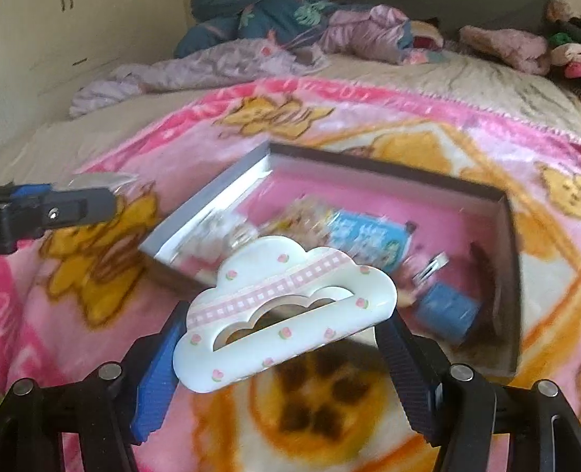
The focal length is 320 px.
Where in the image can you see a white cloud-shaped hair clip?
[283, 306]

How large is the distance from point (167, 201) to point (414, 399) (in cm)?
36.5

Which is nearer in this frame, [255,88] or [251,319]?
[251,319]

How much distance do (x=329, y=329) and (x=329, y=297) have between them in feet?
0.037

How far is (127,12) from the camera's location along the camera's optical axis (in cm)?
184.3

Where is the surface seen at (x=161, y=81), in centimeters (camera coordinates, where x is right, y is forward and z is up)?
(-43.1, 92.7, 51.4)

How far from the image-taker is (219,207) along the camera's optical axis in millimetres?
346

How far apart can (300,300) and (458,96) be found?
84.5 centimetres

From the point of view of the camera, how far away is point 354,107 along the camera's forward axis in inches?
23.25

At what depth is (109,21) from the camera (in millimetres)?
1742

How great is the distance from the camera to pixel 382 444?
0.546 ft

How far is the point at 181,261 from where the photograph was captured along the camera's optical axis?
11.55 inches

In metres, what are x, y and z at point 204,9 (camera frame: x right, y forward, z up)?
(-0.384, 1.155, 1.015)

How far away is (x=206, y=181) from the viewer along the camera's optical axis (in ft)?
1.317

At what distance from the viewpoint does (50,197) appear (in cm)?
12.1

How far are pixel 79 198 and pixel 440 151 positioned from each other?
1.524 ft

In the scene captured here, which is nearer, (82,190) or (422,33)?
(82,190)

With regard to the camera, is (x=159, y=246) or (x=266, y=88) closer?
(x=159, y=246)
